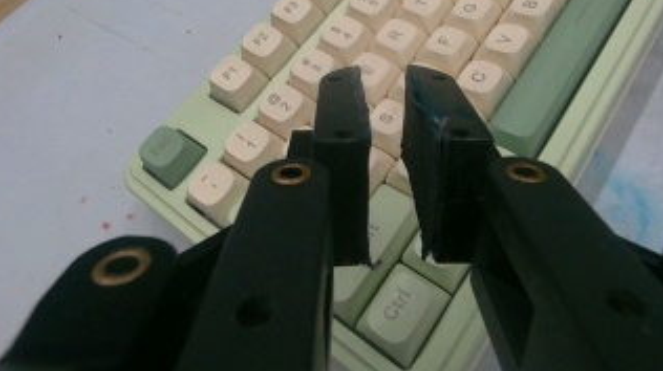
Query: Estimate how far from the lens the Ctrl key seen at (399, 317) is. I need it in meters. Roughly is fine. Answer in a sentence.
Result: The Ctrl key seen at (399, 317) has a depth from the camera of 0.12 metres.
Query: How far away does the green space bar seen at (540, 97) sit from the point where this was shot? I need it in meters. Roughly is fine. Answer in a sentence.
Result: The camera is separated from the green space bar seen at (540, 97) by 0.15 metres.
Query: how far is the Ctrl key seen at (399, 317) from the green space bar seen at (540, 97) in real life
I need it in meters. Roughly is fine. Answer in a sentence.
Result: A string stretched from the green space bar seen at (540, 97) to the Ctrl key seen at (399, 317) would measure 0.08 metres.
Query: Am I right that the Ctrl key seen at (399, 317) is wider than 0.035 metres? Reply YES or NO.
Result: NO.
